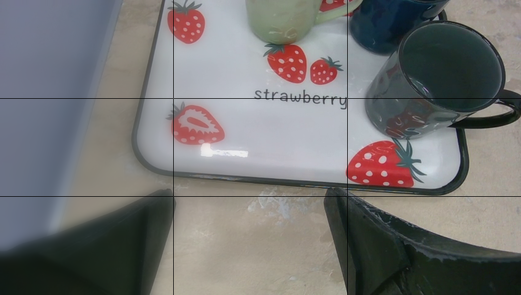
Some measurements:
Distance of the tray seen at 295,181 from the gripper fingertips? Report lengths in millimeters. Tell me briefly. My estimate: 126 millimetres.
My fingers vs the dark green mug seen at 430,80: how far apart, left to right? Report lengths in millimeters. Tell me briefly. Estimate: 191 millimetres right.
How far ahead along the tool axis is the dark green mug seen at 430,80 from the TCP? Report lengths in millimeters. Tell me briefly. About 170 millimetres along the axis.
